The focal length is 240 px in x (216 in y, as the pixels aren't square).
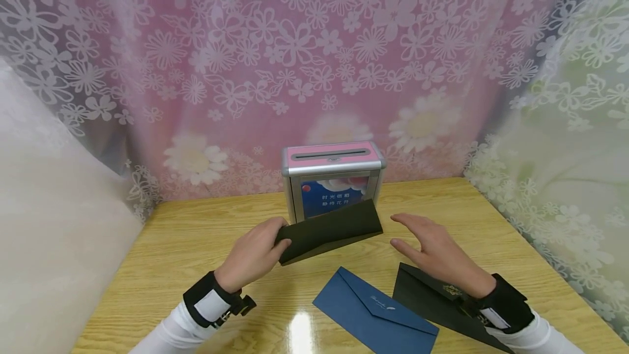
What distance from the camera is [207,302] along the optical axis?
0.322 m

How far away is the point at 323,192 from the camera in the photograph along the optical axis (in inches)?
18.94

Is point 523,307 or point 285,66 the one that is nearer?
point 523,307

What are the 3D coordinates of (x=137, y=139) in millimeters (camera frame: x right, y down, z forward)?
(-422, -102, 577)

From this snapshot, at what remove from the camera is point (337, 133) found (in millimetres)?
634

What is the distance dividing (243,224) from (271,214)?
90mm

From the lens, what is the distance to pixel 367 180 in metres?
0.465

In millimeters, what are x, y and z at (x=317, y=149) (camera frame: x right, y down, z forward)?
(15, -62, 476)

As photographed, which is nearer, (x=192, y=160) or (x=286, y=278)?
(x=286, y=278)

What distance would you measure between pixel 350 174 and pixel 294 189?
114mm

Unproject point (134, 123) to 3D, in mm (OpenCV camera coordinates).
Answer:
(-402, -135, 539)

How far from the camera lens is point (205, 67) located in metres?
0.468

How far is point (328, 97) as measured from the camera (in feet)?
1.772

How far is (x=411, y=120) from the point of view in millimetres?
616

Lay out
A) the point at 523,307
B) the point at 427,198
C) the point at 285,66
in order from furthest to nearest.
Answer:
the point at 427,198 → the point at 285,66 → the point at 523,307

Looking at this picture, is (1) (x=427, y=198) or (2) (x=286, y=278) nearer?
(2) (x=286, y=278)

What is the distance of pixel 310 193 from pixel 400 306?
31.3 centimetres

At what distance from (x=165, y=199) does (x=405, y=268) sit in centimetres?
72.7

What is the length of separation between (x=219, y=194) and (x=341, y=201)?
0.425m

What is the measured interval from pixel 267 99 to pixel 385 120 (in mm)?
306

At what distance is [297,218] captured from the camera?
52.8 cm

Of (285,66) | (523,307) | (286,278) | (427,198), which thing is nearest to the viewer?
(523,307)

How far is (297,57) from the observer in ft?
1.558
